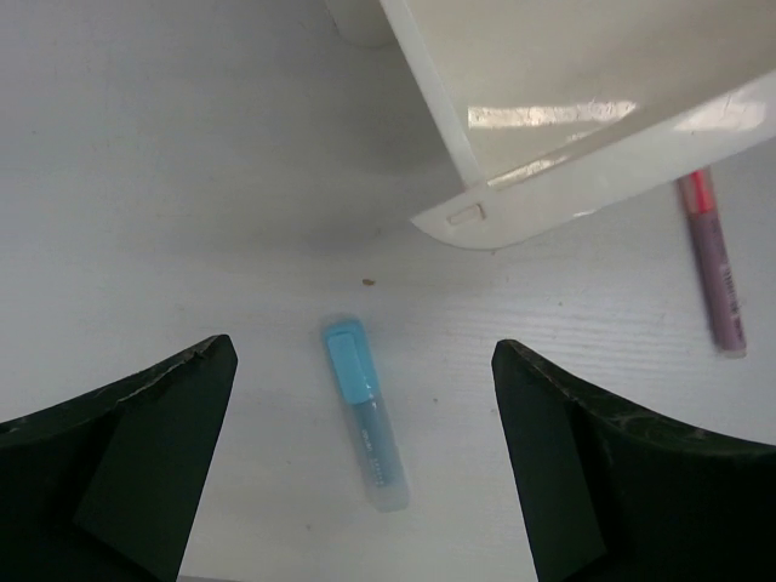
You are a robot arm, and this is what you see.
**Question:** which one closer to gripper, the drawer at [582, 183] or the marker?
[a] the drawer
[b] the marker
**Answer:** [a] the drawer

